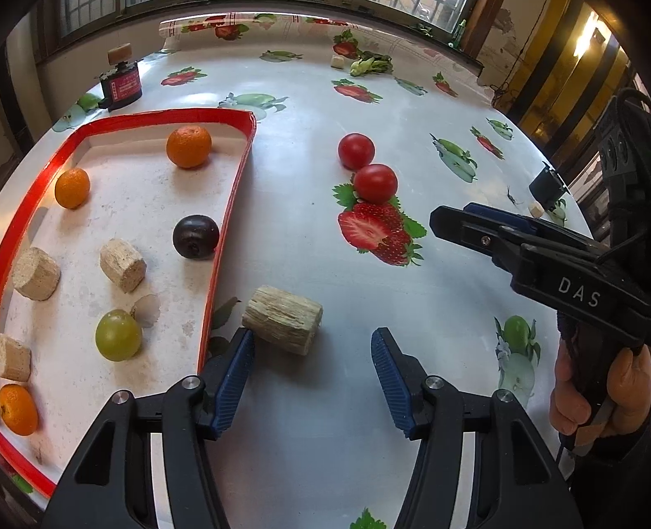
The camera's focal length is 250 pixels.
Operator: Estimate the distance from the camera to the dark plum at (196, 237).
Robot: 0.125 m.
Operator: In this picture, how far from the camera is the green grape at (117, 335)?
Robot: 0.088 m.
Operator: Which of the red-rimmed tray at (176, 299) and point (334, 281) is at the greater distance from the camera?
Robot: Point (334, 281).
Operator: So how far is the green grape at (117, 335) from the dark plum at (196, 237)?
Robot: 0.068 m.
